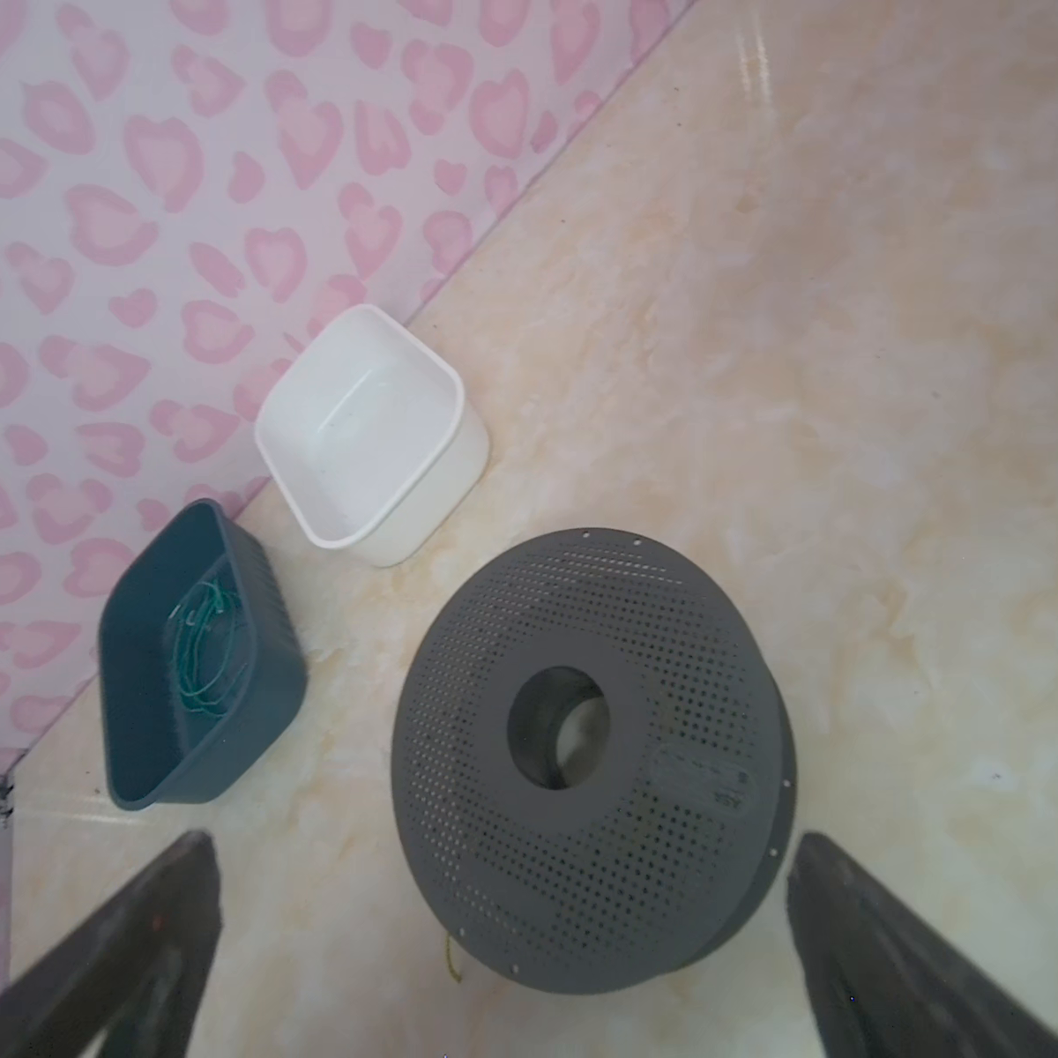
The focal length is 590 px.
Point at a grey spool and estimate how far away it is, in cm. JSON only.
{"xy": [586, 879], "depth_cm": 25.2}
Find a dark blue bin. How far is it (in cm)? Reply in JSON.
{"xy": [198, 751], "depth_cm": 41.5}
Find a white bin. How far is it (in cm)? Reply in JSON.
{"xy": [369, 428], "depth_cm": 58.2}
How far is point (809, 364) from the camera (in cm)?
37.5
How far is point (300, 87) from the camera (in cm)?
51.2
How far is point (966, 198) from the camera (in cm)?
36.8
